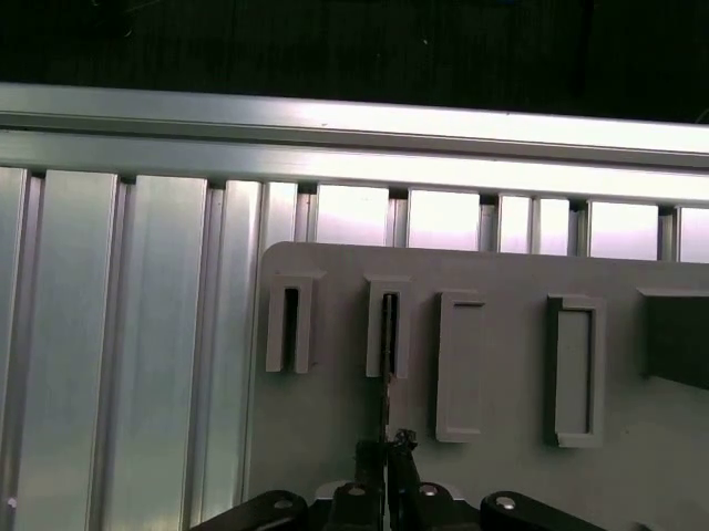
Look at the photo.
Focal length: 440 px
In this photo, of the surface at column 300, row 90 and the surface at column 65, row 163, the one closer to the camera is the surface at column 65, row 163.
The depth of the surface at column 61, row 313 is 0.186 m.
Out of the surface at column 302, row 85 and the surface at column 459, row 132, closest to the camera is the surface at column 459, row 132.
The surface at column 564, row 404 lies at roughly 0.171 m from the camera.
